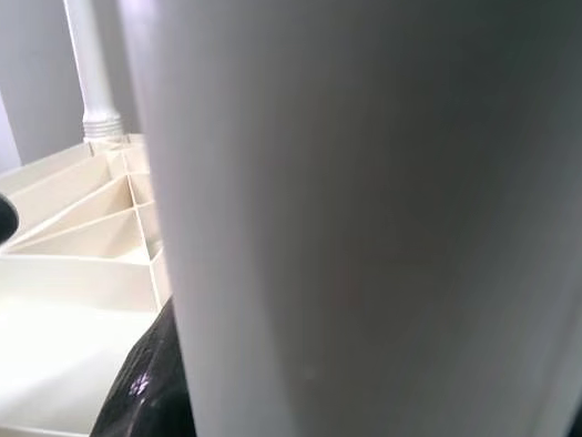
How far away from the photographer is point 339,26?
4.1 cm

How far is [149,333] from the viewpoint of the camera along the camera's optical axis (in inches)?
2.79

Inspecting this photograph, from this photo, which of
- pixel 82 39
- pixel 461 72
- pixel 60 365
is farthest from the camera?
pixel 82 39

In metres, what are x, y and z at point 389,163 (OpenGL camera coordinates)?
(0.010, 0.006, -0.046)

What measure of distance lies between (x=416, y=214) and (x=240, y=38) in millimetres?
25

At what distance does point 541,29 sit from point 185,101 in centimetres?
3.6

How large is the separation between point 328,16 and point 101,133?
58.0 cm

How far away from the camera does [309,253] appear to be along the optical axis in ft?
0.165

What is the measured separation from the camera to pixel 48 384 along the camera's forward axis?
7.97 inches

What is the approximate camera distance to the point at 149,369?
0.064m

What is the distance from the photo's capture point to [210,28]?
44 millimetres

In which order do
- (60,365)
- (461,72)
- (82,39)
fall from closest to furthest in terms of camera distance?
(461,72) < (60,365) < (82,39)

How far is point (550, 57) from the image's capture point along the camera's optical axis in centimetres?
4.1

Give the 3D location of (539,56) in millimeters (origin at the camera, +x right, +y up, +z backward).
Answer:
(23, 15, -41)

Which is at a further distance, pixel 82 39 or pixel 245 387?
pixel 82 39

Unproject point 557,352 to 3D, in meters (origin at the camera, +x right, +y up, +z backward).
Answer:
(0.034, -0.017, -0.058)

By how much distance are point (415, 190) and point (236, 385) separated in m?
0.035

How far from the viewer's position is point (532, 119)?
43 mm

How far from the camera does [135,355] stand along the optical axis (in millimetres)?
68

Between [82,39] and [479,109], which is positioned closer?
[479,109]

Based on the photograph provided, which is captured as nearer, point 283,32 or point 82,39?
point 283,32
